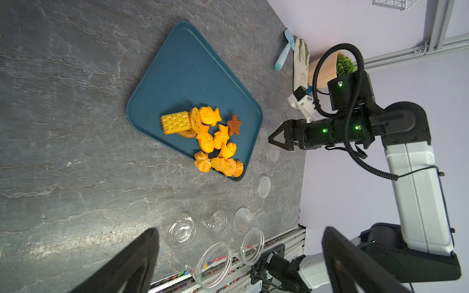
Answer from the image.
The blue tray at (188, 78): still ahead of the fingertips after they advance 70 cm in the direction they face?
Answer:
no
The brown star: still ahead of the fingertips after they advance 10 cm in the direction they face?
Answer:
yes
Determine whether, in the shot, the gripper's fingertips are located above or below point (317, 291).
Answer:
In the shot, the gripper's fingertips are above point (317, 291).
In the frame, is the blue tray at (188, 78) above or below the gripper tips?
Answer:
In the frame, the blue tray at (188, 78) is above the gripper tips.
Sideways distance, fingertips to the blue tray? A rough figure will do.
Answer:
Best guess: 10 cm left.
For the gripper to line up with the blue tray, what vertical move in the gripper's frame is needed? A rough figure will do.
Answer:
Target offset 5 cm up.
